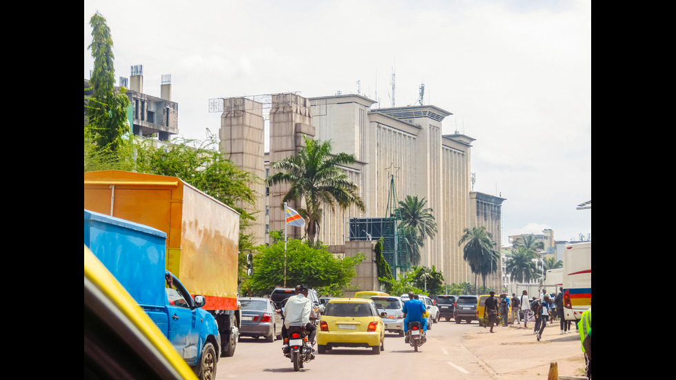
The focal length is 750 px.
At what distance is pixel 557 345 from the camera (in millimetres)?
23172

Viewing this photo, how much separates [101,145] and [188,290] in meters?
13.8

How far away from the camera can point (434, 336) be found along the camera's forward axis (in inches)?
1270

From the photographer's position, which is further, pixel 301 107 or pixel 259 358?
pixel 301 107

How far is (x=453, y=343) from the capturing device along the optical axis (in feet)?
88.3

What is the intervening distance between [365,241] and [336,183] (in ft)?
67.1

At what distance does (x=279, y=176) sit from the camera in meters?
46.5

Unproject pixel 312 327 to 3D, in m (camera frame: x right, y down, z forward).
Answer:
(-0.54, 2.95, 16.00)

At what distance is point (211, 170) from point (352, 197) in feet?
53.0

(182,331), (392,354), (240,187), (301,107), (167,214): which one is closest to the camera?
(182,331)

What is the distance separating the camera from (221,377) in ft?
45.5

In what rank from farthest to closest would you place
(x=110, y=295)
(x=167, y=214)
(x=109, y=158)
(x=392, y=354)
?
(x=109, y=158), (x=392, y=354), (x=167, y=214), (x=110, y=295)

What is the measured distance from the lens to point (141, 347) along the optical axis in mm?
1010

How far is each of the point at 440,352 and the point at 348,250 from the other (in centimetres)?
4441

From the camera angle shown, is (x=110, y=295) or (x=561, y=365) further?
(x=561, y=365)

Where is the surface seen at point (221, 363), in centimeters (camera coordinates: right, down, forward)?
(-260, 387, 1673)

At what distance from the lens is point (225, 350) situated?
18.2 m

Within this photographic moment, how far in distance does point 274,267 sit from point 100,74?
978 inches

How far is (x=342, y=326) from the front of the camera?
66.7ft

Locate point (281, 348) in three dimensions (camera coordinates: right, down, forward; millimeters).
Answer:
(-1691, 4713, 22234)

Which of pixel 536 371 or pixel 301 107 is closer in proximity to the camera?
pixel 536 371

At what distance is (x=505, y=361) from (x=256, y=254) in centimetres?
3295

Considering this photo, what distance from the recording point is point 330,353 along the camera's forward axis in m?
20.7
